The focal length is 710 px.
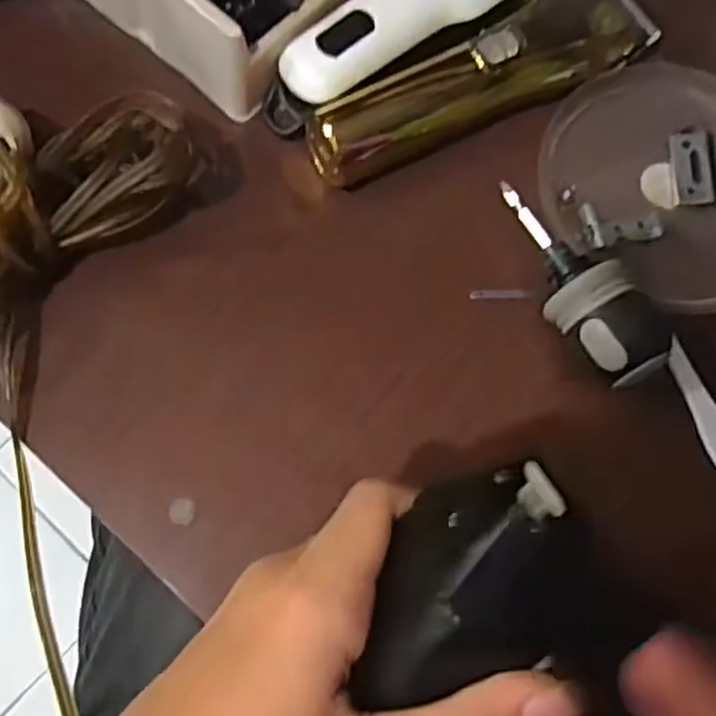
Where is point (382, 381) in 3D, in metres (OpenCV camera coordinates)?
(0.009, 0.012, 0.330)

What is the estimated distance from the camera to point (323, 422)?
32.5 cm

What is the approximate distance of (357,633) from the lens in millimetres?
178

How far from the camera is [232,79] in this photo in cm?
34.6

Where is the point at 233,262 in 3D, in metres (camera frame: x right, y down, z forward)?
(-0.063, -0.045, 0.346)

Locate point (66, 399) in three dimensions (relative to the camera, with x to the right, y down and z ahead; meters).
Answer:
(-0.134, 0.020, 0.313)

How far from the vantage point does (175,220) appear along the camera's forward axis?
346mm

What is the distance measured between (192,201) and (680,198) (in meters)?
0.243

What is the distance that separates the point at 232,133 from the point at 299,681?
278mm

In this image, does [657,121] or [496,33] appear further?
[657,121]

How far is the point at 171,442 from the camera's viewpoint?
0.317m

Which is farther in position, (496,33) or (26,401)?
(496,33)

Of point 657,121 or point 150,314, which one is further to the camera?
point 657,121

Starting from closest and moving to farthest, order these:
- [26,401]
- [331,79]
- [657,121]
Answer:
[26,401] → [331,79] → [657,121]

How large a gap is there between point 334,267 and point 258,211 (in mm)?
47

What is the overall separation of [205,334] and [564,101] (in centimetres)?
21.3

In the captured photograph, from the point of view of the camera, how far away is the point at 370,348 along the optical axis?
1.098 ft

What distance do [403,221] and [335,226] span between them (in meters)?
0.034

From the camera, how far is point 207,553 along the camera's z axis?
29.6 centimetres

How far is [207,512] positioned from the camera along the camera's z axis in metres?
0.305

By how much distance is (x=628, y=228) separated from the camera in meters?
0.368

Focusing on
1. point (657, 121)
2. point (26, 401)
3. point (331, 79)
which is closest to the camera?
point (26, 401)

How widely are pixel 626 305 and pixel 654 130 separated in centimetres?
13.0
